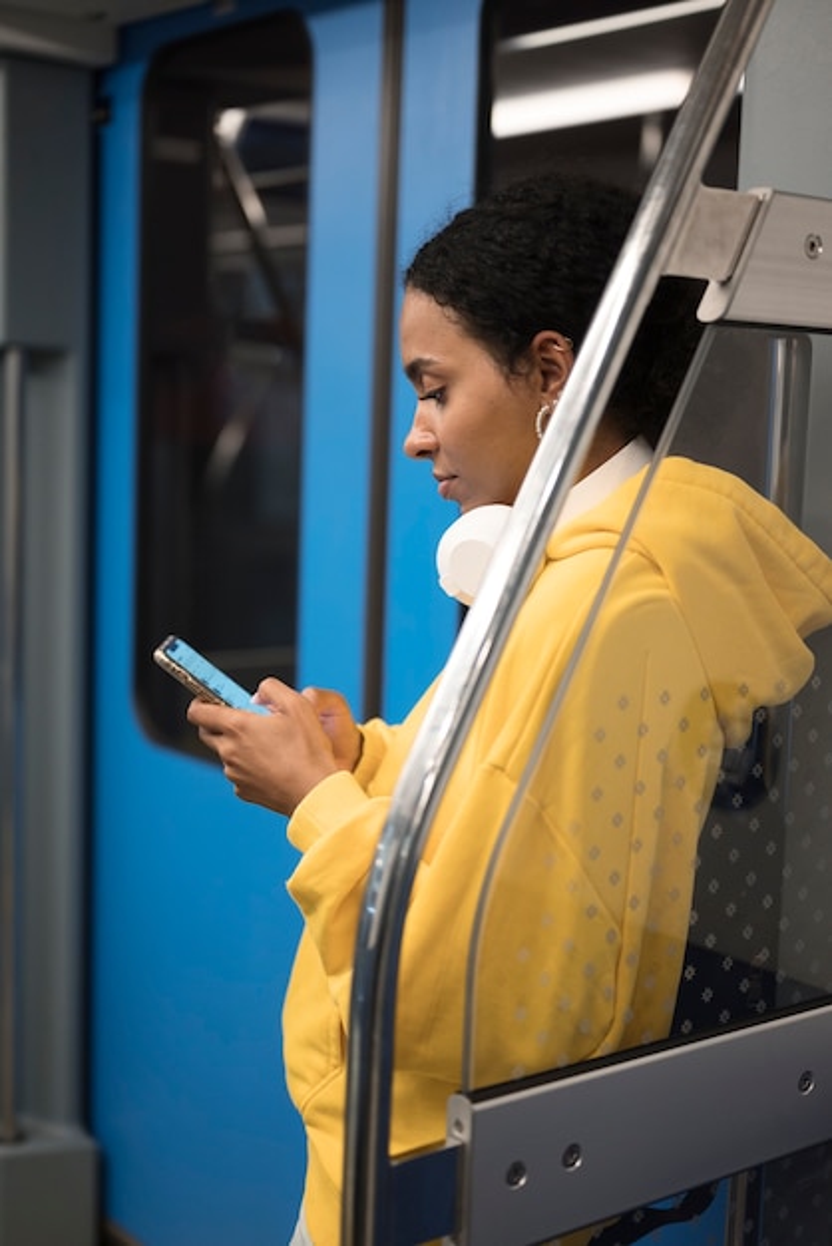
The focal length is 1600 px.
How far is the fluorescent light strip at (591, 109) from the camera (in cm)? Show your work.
Endpoints: (491, 120), (689, 86)
Actual size: about 33.2 cm
Size in pixels = sqrt((689 - 491)^2 + (120 - 86)^2) = 201 px
Distance = focal length * actual size / size in pixels = 1600 * 33.2 / 201 = 264.3 cm
